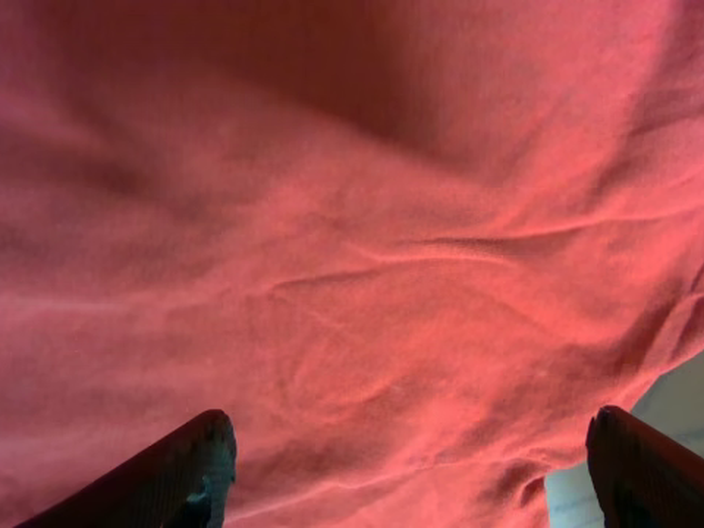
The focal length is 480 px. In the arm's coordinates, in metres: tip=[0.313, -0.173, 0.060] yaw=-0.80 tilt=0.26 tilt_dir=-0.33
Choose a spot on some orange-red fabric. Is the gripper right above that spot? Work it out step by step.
Orange-red fabric: pixel (377, 225)
Where the gripper would land: (360, 295)
Error right in the image ≈ 0.006 m
Error up in the image ≈ 0.025 m
Image right, in the arm's axes = (cos(yaw), sin(yaw)) = (cos(-0.80), sin(-0.80)) = (0.697, -0.717)
Image up, in the arm's axes = (-sin(yaw), cos(yaw)) = (0.717, 0.697)
Move = error right * image right + error up * image up = 0.006 * (0.697, -0.717) + 0.025 * (0.717, 0.697) = (0.022, 0.013) m
New position = tip + move = (0.313, -0.173) + (0.022, 0.013) = (0.335, -0.160) m
Distance to move = sqrt(0.022^2 + 0.013^2) = 0.026 m
Lined up (within 0.02 m)? 0.026 >= 0.02, so no
